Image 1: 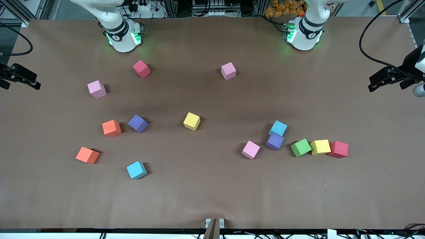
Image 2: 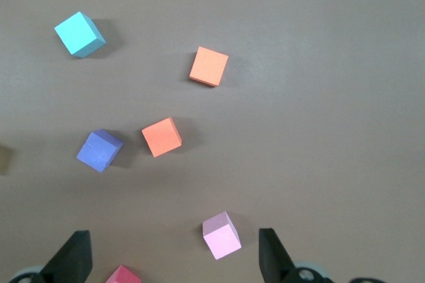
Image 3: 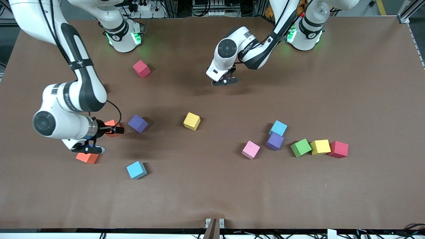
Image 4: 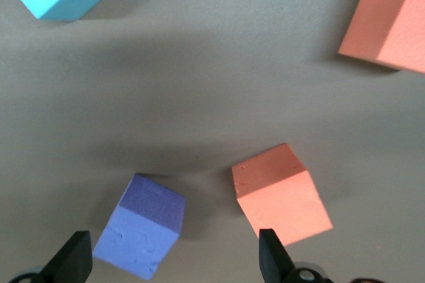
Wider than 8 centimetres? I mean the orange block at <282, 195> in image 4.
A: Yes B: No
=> B
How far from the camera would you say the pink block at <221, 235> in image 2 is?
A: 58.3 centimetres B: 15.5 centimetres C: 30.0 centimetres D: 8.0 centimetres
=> A
